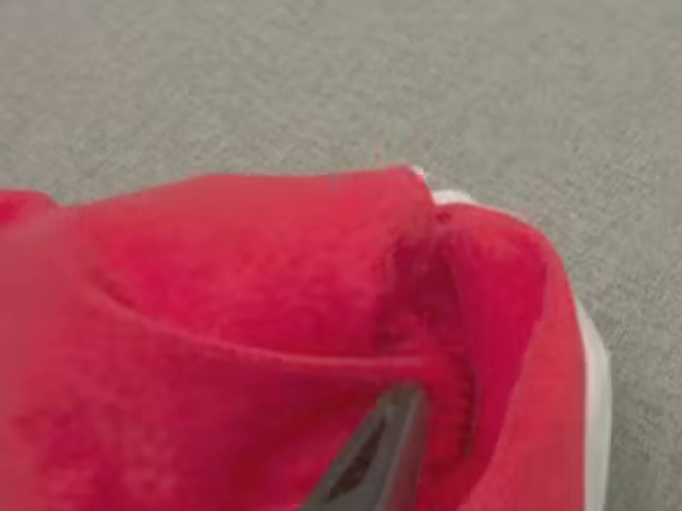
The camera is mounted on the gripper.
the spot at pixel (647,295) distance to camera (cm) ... 14.9
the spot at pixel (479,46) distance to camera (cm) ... 21.9
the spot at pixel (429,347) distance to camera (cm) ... 11.2
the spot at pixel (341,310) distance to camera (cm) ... 10.2
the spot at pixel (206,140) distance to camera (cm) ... 22.9
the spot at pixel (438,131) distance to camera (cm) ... 20.1
